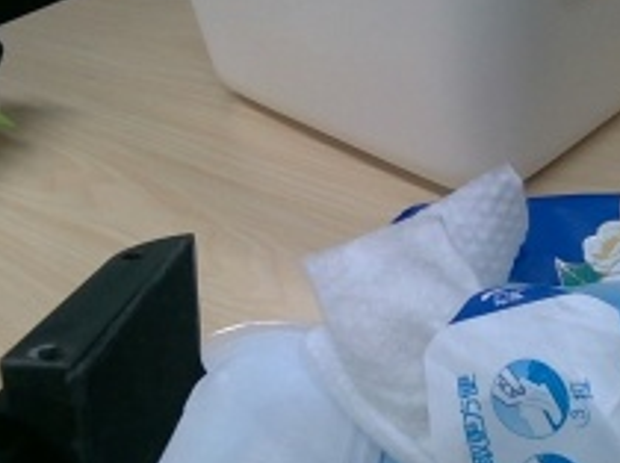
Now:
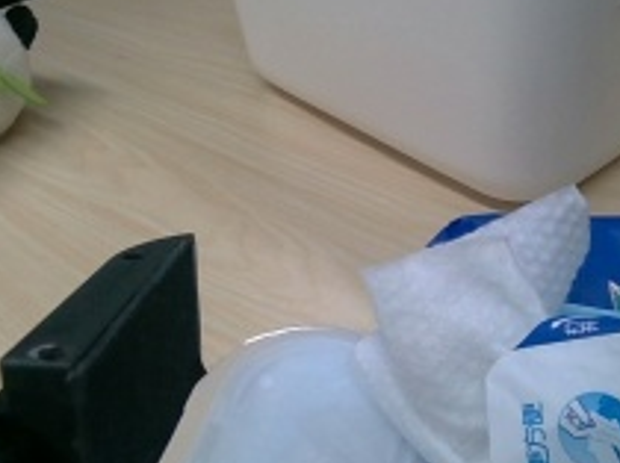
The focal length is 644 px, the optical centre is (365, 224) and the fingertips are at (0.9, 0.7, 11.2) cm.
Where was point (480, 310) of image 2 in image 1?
[418, 289]
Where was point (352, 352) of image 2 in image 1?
[303, 342]
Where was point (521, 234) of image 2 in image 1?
[459, 215]
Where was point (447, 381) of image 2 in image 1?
[389, 362]
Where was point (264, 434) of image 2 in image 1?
[220, 428]
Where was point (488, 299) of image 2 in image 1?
[426, 278]
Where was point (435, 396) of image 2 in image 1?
[379, 377]
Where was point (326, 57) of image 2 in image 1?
[284, 62]
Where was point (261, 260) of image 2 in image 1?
[228, 266]
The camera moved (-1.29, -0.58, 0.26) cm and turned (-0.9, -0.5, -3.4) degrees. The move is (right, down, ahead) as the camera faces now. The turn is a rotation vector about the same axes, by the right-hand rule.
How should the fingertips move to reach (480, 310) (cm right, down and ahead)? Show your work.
Match in image 1: (418, 289)
Lens distortion: small
With the camera's turn undone = (418, 289) rotated by (0.9, 0.5, 3.4) degrees = (420, 282)
Disparity in x = 420 - 480 = -60 px
Pixels from centre = 420 - 365 = 55 px
Depth = (focal length · move right - pixels from centre · move ahead) / disparity = (644 · (-1.29) - 55 · 0.26) / (-60) = (-830.76 - 14.3) / (-60) = -845.06 / (-60) = 14.1 cm
Right of the camera = (x - centre x) · depth / focal length = (480 - 365) · 14.1 / 644 = 2.5 cm
Down from the camera = (y - centre y) · depth / focal length = (310 - 224) · 14.1 / 644 = 1.9 cm
From the fingertips = (right, down, depth) - fingertips = (2.5, 1.9, 14.1) - (0.9, 0.7, 11.2) = (1.6, 1.2, 2.9) cm
Would closing now pinch that exact spot? no
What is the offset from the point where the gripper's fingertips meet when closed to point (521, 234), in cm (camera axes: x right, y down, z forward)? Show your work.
Match in image 1: (459, 215)
Lens distortion: small
With the camera's turn undone = (459, 215) rotated by (0.9, 0.5, 3.4) degrees = (465, 211)
Disparity in x = 465 - 521 = -56 px
Pixels from centre = 465 - 365 = 100 px
Depth = (focal length · move right - pixels from centre · move ahead) / disparity = (644 · (-1.29) - 100 · 0.26) / (-56) = (-830.76 - 26) / (-56) = -856.76 / (-56) = 15.3 cm
Right of the camera = (x - centre x) · depth / focal length = (521 - 365) · 15.3 / 644 = 3.7 cm
Down from the camera = (y - centre y) · depth / focal length = (234 - 224) · 15.3 / 644 = 0.2 cm
From the fingertips = (right, down, depth) - fingertips = (3.7, 0.2, 15.3) - (0.9, 0.7, 11.2) = (2.8, -0.5, 4.1) cm
Would closing now pinch that exact spot? no
